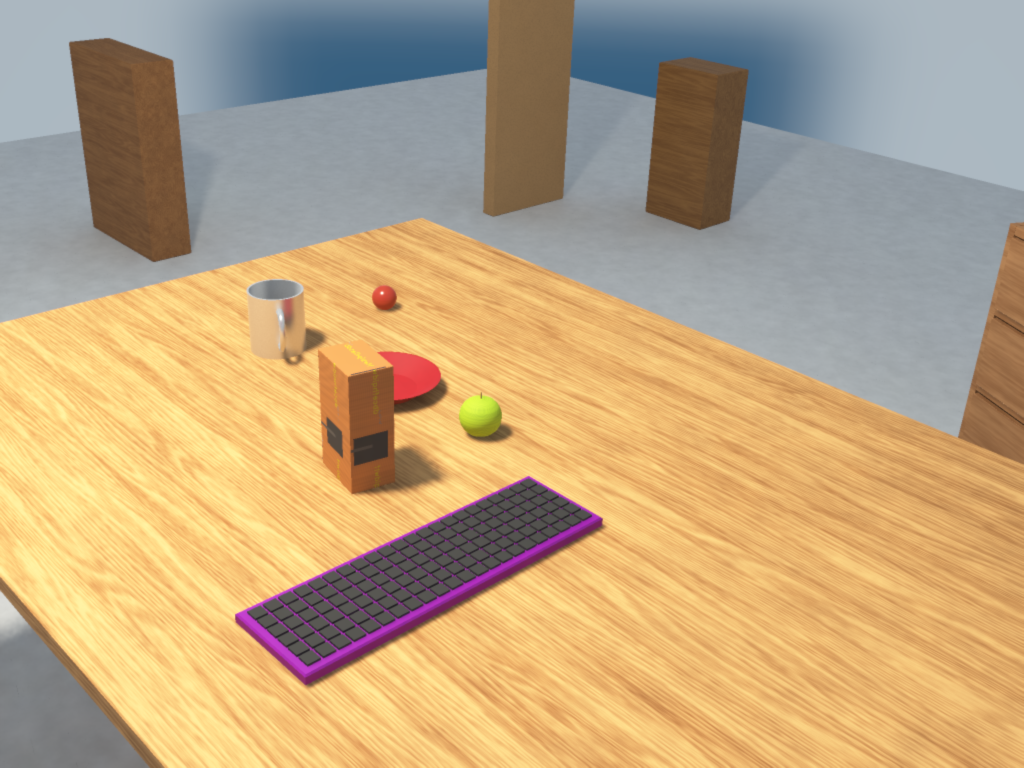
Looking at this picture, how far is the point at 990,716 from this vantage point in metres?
1.13

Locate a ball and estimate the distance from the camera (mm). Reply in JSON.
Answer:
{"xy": [384, 297], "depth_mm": 1945}

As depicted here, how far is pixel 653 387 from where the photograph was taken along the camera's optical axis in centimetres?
174.5

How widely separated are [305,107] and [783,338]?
3.62 m

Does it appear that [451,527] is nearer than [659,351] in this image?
Yes

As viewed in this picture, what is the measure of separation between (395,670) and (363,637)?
0.05 m

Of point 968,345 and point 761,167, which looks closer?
point 968,345

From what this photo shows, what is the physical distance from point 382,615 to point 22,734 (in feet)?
4.10

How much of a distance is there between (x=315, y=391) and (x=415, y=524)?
0.38 meters

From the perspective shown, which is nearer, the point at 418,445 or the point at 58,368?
the point at 418,445

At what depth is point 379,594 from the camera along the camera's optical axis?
1.24m

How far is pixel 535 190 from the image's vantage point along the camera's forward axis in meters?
4.97

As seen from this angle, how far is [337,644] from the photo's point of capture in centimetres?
116.2

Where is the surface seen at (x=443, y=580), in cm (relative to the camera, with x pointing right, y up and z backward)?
(-7.6, -21.8, -126.7)

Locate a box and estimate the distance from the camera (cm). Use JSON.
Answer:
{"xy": [357, 415], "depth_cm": 140.0}

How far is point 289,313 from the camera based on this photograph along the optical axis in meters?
1.76

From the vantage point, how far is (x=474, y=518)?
1376 mm

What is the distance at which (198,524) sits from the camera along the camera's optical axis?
4.506 feet

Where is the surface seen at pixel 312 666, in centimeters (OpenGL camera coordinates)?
(-19.8, -28.1, -113.6)
